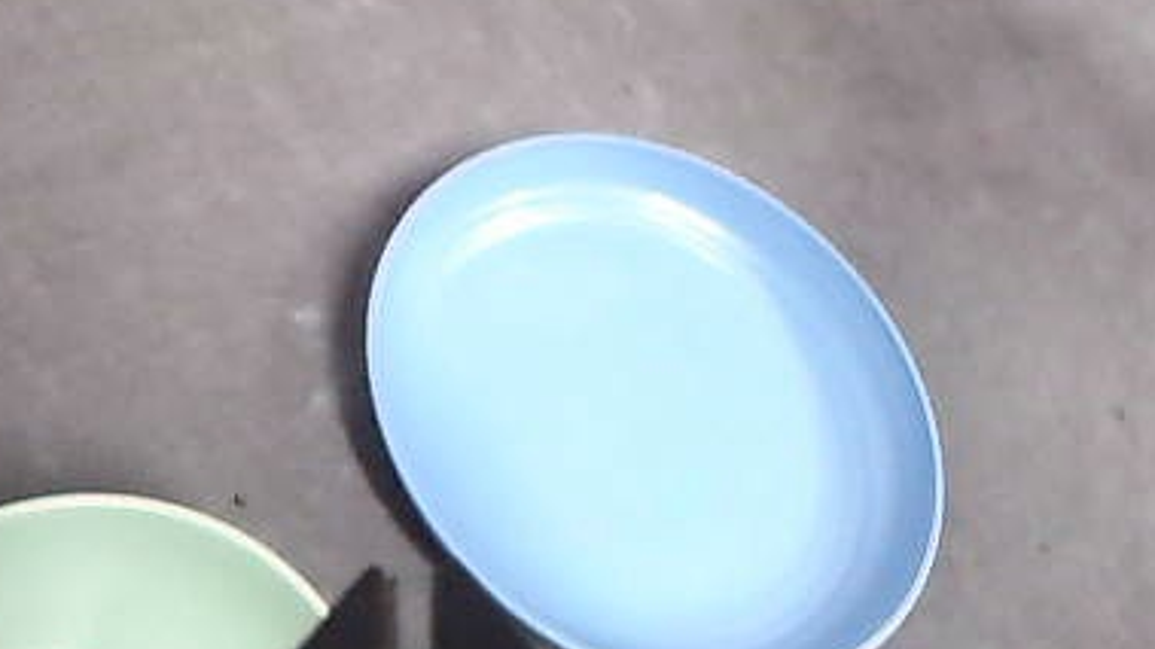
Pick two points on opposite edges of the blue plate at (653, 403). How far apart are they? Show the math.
True span ≈ 19.9 cm
Edge pixels: (430, 188), (882, 640)
Apparent span = √((882 - 430)² + (640 - 188)²) = 639 px
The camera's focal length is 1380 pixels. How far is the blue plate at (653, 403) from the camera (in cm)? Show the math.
Distance = focal length × true span / apparent span = 1380 × 19.9 / 639 = 43.0 cm
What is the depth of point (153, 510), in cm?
34.6
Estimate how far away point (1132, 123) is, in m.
0.639
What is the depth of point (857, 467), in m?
0.466
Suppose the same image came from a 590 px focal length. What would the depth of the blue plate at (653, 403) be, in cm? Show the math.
Distance = focal length × true span / apparent span = 590 × 19.9 / 639 = 18.4 cm
